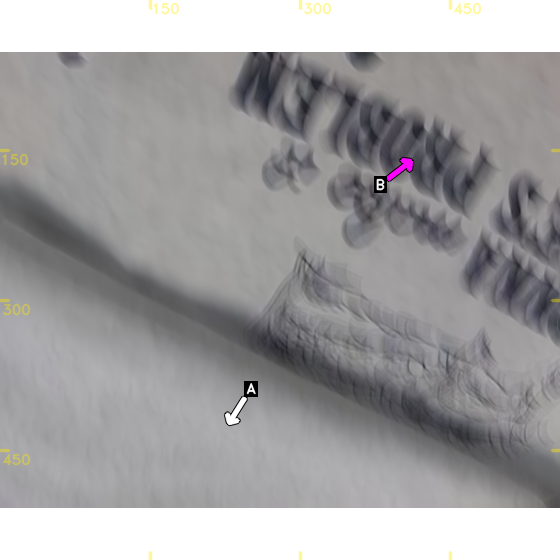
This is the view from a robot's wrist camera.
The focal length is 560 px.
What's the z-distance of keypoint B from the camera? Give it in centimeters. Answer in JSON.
{"value_cm": 17.6}
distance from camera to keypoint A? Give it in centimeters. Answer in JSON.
{"value_cm": 21.5}
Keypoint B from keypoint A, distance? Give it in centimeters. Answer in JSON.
{"value_cm": 11.7}
